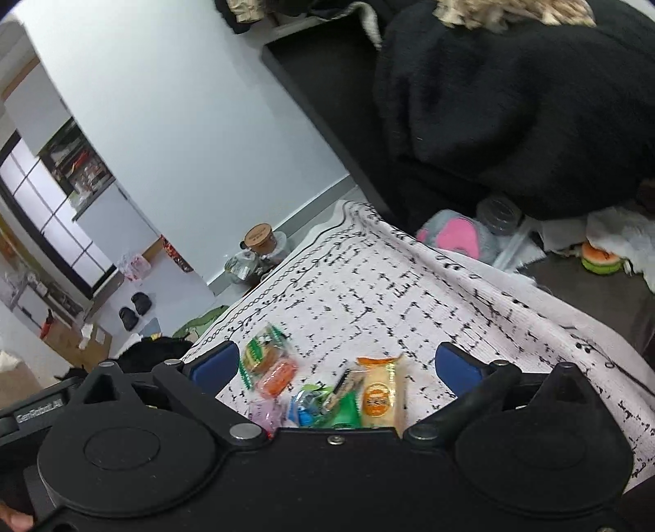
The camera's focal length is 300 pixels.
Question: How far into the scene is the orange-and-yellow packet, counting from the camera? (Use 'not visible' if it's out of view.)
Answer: Approximately 25.4 cm.

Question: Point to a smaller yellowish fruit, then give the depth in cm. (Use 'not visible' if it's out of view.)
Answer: not visible

